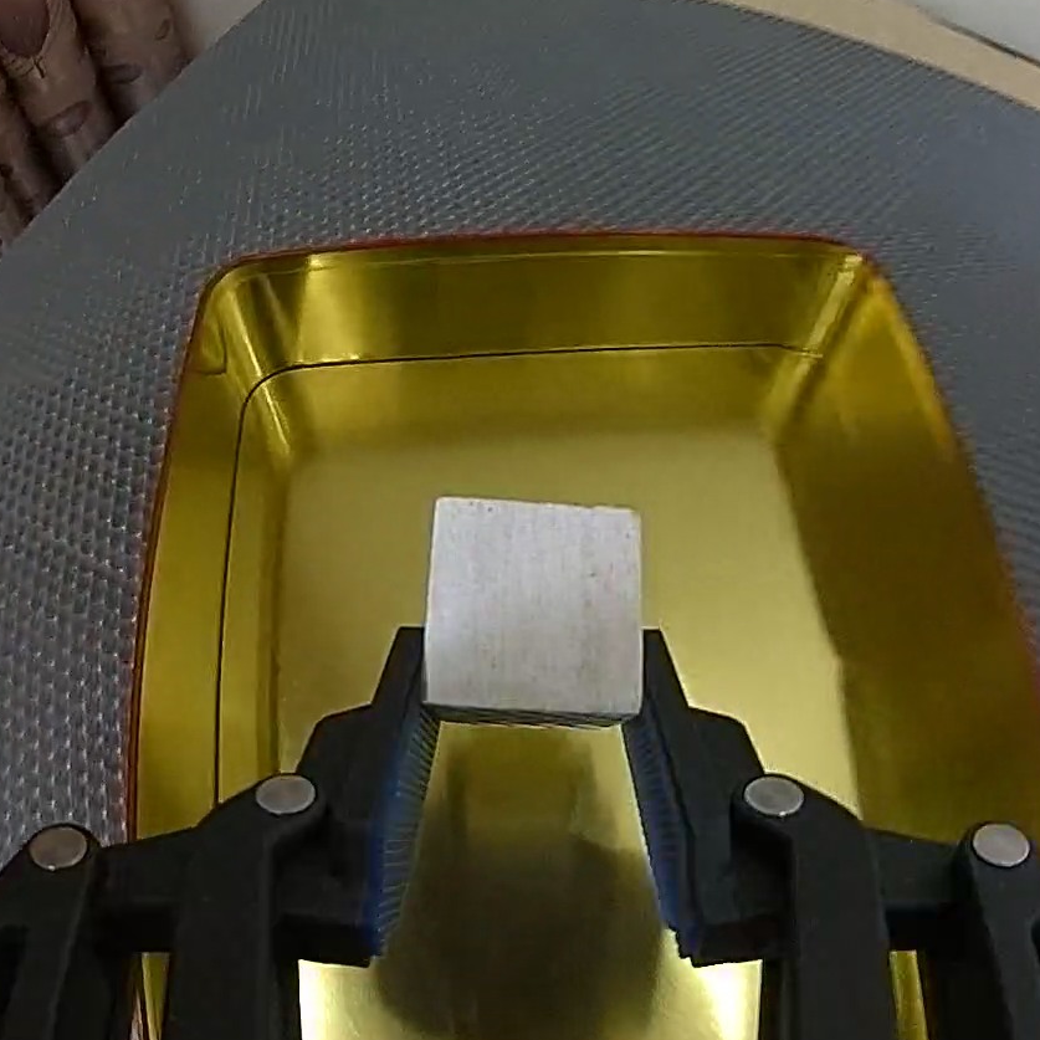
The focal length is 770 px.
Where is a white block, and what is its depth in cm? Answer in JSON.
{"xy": [536, 588], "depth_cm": 10.5}
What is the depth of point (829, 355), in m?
0.197
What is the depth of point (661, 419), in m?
0.211
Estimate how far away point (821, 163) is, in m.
0.282
